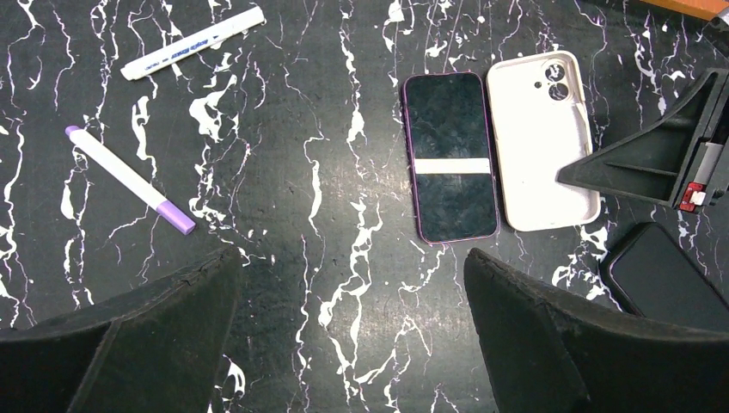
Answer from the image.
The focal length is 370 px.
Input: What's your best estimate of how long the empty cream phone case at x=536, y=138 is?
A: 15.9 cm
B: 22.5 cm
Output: A
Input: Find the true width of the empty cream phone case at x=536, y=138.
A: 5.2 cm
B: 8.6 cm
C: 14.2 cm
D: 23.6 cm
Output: B
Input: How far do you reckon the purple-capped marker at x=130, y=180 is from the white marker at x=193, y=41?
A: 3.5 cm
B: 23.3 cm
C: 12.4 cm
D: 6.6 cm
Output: C
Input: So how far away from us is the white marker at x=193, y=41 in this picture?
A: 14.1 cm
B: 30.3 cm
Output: B
